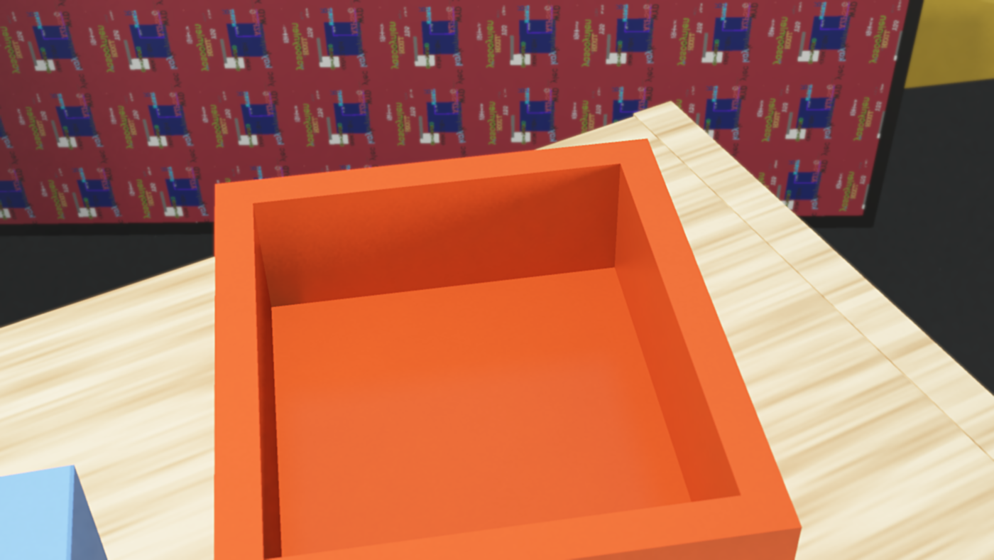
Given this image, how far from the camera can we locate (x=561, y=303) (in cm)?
26.4

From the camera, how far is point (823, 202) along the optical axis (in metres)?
0.868

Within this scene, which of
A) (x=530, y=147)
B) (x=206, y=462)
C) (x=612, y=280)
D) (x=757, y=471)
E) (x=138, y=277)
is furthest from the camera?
(x=138, y=277)

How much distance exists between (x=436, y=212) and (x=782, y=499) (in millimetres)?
92

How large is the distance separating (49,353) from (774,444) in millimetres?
139

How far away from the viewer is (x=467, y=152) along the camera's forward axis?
0.842 metres

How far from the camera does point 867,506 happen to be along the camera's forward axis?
0.230m

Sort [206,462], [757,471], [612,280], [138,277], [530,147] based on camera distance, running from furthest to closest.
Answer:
[138,277] → [530,147] → [612,280] → [206,462] → [757,471]

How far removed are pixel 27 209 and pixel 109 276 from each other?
0.587 feet

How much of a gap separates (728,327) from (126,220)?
2.244 ft

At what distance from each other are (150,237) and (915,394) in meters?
0.908

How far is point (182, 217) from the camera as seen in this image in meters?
0.878

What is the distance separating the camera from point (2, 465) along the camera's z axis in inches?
9.44

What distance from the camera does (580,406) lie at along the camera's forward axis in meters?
0.244

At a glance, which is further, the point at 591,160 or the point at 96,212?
the point at 96,212

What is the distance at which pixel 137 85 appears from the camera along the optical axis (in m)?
0.809

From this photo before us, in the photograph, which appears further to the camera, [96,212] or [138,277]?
[138,277]

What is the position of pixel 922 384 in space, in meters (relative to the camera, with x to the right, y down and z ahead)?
(0.079, 0.019, 0.250)

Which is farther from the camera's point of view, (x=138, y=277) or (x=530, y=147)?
(x=138, y=277)

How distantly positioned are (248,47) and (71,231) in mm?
197

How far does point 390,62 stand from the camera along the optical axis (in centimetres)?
79.7

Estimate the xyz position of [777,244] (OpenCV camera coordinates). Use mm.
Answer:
(58, -7, 280)

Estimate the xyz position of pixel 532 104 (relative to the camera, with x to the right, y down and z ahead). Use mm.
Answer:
(21, -107, 817)
